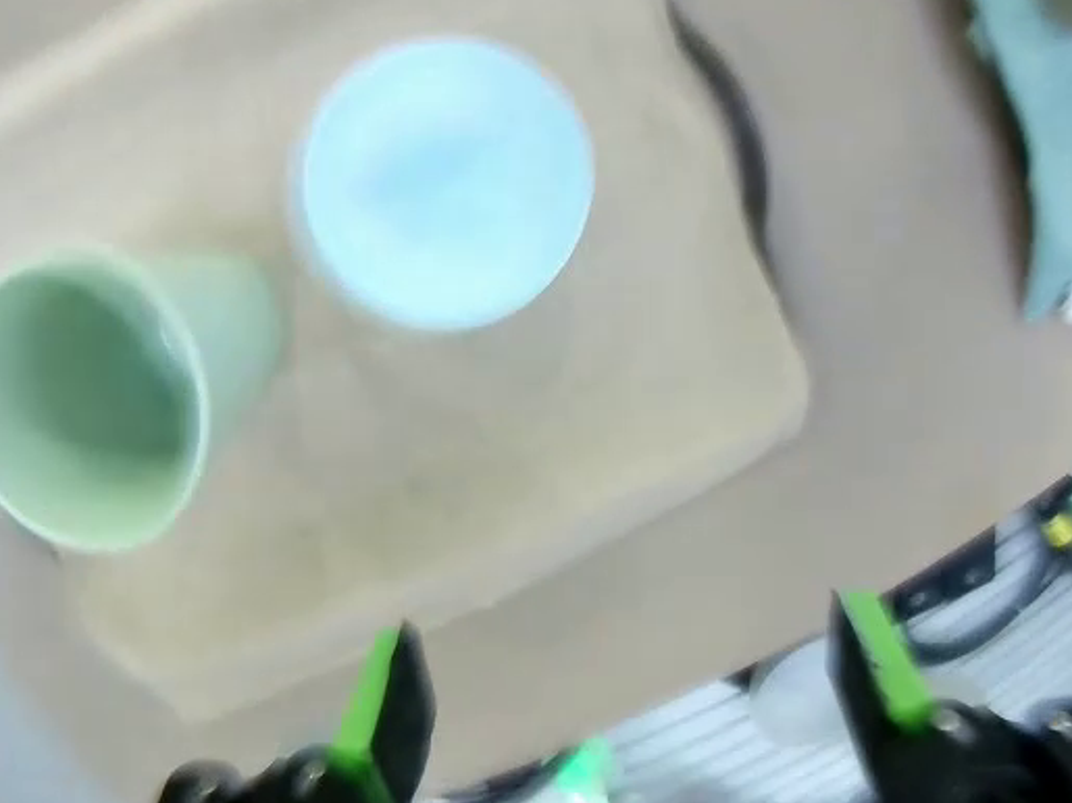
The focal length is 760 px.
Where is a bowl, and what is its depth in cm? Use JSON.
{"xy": [446, 182], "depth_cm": 28.6}
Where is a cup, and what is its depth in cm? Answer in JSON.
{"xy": [75, 396], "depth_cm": 23.2}
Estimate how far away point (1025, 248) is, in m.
0.401
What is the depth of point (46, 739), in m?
0.357
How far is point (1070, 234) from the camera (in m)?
0.385
